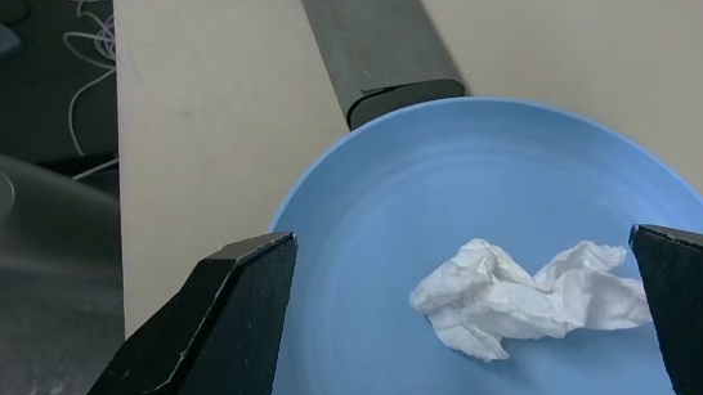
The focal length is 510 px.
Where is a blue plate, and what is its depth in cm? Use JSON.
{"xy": [522, 175], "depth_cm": 22.2}
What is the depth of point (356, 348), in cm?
17.4
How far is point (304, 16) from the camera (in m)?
0.271
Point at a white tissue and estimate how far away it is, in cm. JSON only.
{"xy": [479, 300], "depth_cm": 17.3}
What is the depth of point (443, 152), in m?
0.220
